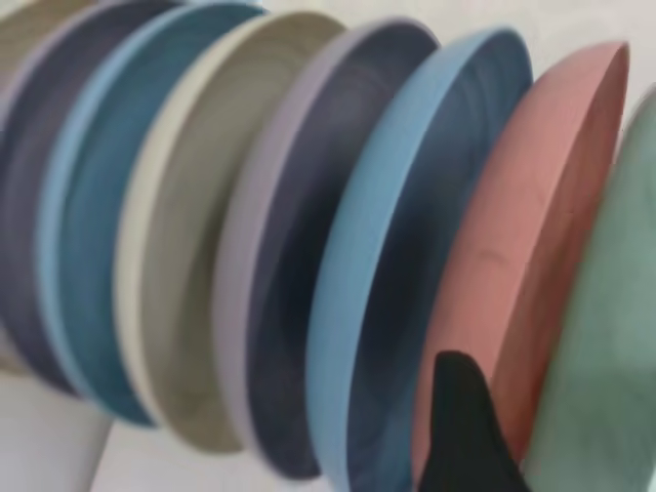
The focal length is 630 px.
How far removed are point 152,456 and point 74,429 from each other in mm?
65

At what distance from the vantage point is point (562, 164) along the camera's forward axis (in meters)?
0.159

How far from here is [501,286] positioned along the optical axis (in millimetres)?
156

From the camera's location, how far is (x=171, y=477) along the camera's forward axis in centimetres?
41.2

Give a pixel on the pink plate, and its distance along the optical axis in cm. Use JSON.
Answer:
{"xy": [523, 247], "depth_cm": 15.5}

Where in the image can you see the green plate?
(605, 349)

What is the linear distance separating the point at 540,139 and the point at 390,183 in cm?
4.1

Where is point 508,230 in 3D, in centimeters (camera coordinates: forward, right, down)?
(16.0, 4.4, -0.6)

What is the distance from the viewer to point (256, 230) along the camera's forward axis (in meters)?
0.194

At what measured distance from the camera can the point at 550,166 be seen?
160mm

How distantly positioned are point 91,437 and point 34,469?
50 mm

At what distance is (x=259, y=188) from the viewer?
198 millimetres

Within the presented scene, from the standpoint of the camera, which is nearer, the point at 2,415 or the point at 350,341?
the point at 350,341

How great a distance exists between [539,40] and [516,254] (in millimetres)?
280

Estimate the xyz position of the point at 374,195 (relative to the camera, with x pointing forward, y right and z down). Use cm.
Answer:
(17.9, 1.1, -1.7)

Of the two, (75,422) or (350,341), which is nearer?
(350,341)

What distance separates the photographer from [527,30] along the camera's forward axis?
1.296 ft

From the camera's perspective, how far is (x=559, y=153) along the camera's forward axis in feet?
0.529
